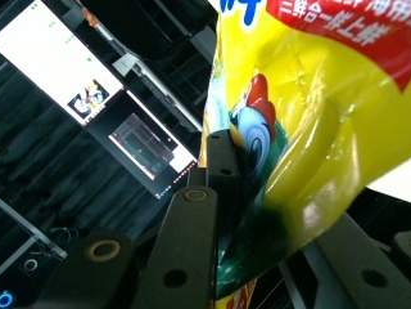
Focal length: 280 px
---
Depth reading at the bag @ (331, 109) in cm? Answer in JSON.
{"value_cm": 6}
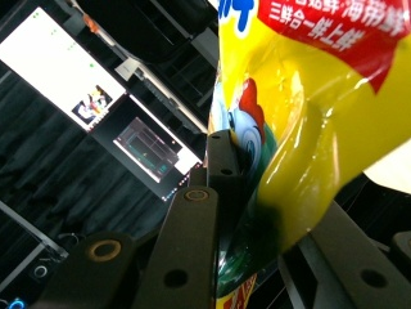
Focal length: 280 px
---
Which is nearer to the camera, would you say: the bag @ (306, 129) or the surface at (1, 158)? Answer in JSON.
{"value": "bag @ (306, 129)"}
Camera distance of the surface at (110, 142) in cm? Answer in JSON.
{"value_cm": 185}
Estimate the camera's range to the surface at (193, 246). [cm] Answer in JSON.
{"value_cm": 6}
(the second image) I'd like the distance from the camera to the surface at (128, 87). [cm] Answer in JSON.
{"value_cm": 180}
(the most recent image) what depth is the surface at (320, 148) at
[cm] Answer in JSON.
{"value_cm": 6}
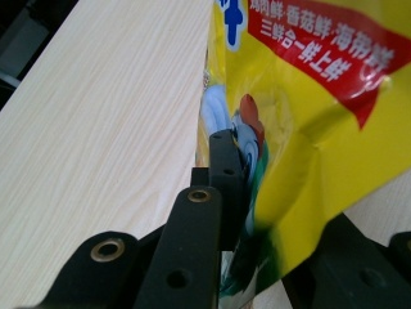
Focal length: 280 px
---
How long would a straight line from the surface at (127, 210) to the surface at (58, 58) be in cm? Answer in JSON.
{"value_cm": 30}
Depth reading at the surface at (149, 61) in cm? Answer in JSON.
{"value_cm": 30}
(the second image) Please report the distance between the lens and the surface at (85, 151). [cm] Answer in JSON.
{"value_cm": 220}
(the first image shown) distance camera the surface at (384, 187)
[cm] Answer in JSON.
{"value_cm": 54}
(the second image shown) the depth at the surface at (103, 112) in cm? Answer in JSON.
{"value_cm": 179}
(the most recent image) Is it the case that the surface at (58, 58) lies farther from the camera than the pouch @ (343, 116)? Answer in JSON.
{"value": true}
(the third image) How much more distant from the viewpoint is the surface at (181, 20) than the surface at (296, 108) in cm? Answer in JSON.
{"value_cm": 24}
